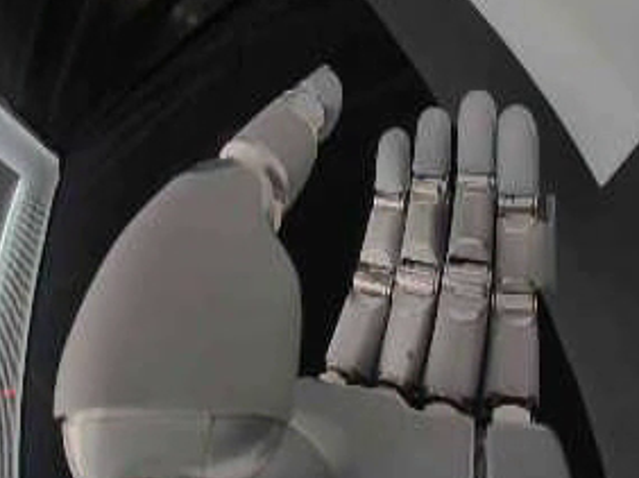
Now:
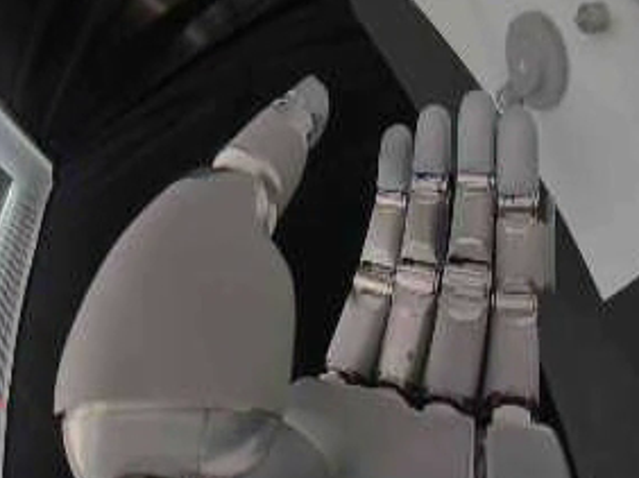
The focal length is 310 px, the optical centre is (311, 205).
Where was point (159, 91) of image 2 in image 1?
[156, 74]
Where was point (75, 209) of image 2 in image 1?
[81, 199]
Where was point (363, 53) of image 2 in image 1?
[354, 8]
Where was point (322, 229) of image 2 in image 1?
[316, 187]
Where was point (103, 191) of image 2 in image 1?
[105, 178]
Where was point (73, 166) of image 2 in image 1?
[78, 158]
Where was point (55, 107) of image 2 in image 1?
[57, 103]
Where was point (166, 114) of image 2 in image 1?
[163, 95]
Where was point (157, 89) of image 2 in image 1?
[154, 72]
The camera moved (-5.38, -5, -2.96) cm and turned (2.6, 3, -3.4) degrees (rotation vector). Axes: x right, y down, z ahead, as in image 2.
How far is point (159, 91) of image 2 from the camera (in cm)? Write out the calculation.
In image 1: (156, 74)
Lens distortion: too large to triangulate
Depth by eye ≈ 129.7 cm
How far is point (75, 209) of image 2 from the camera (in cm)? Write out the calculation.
In image 1: (81, 199)
Lens distortion: too large to triangulate
Depth by eye ≈ 122.6 cm
